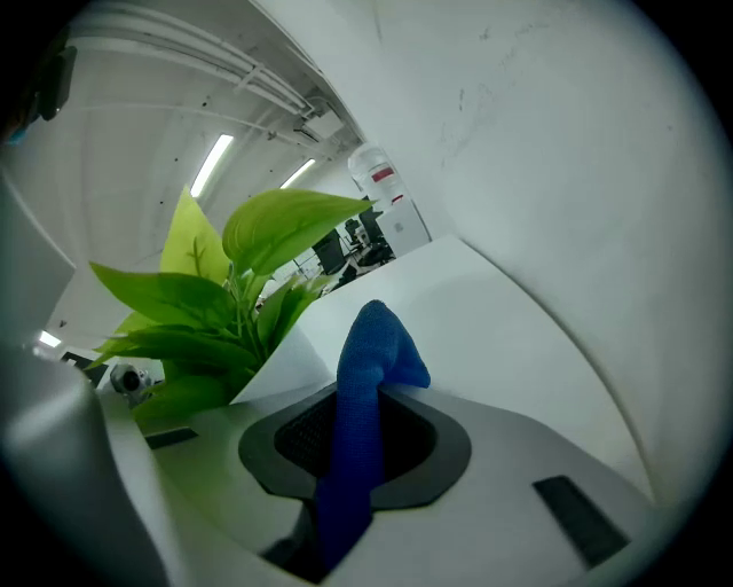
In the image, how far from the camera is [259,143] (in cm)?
244.8

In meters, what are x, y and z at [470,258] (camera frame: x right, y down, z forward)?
(0.163, -0.052, 0.242)

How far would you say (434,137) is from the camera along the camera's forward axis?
186 millimetres

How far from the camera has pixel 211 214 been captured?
3303 millimetres

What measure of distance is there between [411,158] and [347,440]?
0.585m

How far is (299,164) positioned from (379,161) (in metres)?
4.223

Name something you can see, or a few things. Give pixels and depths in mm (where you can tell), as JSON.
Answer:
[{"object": "blue cloth", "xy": [361, 425], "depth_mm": 73}, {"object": "leaves", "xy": [217, 311]}]

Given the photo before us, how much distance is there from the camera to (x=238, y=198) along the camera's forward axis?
11.967 ft

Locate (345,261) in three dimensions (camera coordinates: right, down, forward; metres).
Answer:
(-0.221, -0.348, 1.957)

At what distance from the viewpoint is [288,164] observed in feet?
12.114

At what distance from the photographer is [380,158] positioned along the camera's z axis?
1.010m

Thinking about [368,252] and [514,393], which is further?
[368,252]

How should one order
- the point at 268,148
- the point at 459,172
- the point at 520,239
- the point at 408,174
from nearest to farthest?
the point at 520,239 < the point at 459,172 < the point at 408,174 < the point at 268,148

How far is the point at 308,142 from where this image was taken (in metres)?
2.909

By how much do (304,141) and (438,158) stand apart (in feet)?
13.438

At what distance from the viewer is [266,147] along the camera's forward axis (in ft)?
8.761

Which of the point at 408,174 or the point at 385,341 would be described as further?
the point at 408,174

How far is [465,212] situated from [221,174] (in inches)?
172.55
